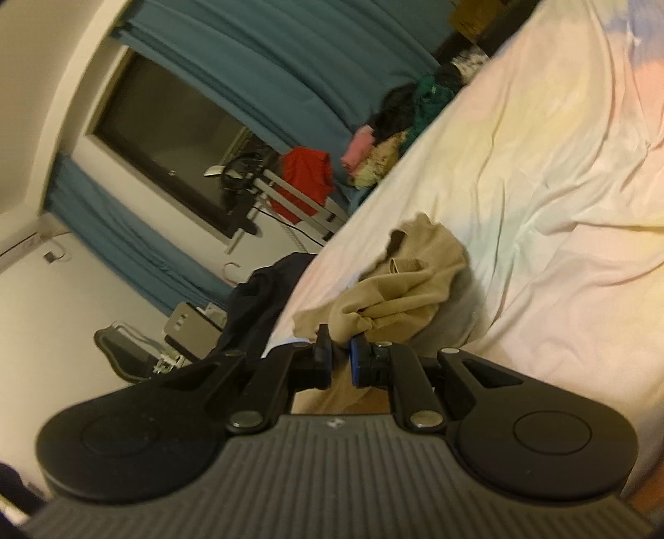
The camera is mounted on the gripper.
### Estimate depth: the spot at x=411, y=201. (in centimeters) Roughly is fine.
Approximately 56 cm.

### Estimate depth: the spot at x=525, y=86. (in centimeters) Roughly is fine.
Approximately 43 cm.

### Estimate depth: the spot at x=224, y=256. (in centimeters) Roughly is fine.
Approximately 198 cm.

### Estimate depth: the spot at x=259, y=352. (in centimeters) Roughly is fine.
Approximately 74 cm.

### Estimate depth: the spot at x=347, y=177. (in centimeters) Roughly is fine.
Approximately 157 cm.

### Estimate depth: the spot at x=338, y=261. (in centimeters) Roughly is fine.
Approximately 72 cm.

